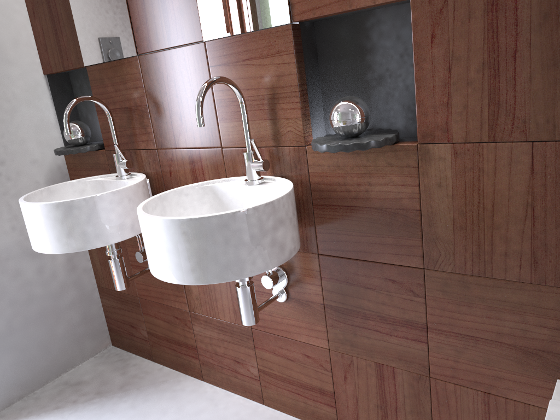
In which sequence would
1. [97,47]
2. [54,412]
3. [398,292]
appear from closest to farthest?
[398,292] → [97,47] → [54,412]

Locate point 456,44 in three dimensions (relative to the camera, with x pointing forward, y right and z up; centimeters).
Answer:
(102, 37, 35)

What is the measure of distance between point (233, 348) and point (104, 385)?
0.66m

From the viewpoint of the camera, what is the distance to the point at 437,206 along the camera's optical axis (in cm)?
115

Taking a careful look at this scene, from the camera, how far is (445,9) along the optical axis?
1013 millimetres

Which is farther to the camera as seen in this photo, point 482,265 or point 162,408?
point 162,408

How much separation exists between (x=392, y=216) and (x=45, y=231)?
1056 mm

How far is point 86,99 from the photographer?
1646 mm

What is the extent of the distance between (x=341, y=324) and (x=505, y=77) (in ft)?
2.64

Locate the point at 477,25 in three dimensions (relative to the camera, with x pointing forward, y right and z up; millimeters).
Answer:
(987, 402, 376)

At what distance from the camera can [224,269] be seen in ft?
3.70

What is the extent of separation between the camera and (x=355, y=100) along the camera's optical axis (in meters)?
1.17

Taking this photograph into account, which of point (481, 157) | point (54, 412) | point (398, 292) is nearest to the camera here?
point (481, 157)

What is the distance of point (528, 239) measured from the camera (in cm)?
105

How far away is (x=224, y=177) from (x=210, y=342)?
0.69m

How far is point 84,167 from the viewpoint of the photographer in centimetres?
202

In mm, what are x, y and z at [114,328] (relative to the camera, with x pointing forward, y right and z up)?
(2283, -781, -560)

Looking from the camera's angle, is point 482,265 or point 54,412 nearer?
point 482,265

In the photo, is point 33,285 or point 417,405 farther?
point 33,285

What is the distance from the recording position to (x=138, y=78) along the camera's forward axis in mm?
1656

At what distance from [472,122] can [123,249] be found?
1495 mm

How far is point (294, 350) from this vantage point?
1.59m

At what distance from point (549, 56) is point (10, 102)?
6.09 ft
